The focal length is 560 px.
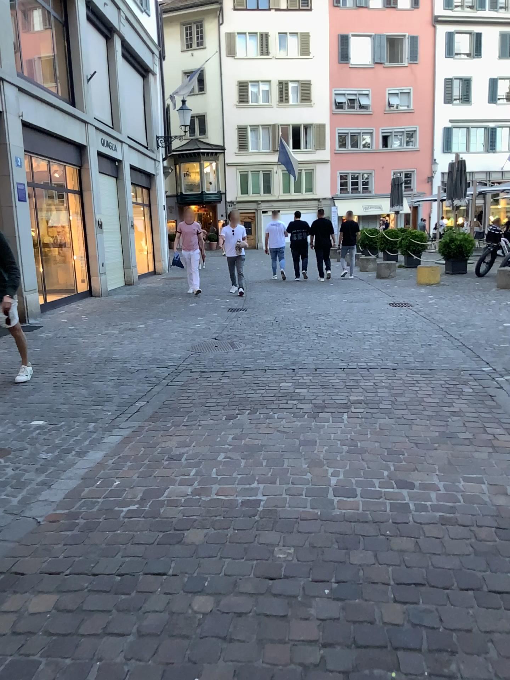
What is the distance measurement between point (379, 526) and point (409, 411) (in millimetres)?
1651

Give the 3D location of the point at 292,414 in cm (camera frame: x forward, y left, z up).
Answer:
(400, -27, -58)

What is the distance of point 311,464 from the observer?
3104 mm

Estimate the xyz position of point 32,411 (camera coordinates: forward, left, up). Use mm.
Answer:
(4363, 1718, -613)

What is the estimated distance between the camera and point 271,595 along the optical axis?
6.51 feet

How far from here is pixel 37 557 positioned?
2.35 m

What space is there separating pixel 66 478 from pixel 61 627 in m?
1.32

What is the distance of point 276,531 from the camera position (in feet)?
7.91

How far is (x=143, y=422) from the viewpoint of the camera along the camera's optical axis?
4016mm

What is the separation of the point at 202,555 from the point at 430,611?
0.88 metres

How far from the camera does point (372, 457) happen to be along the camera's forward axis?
3.17 m

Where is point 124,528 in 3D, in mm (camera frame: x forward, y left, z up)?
(2521, 577, -877)

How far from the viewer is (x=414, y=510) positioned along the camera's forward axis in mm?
2543

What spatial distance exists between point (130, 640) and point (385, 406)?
8.80ft

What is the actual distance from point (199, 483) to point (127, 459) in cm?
62

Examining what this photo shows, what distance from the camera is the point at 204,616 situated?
1.90 meters

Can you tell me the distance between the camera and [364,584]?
2.02m
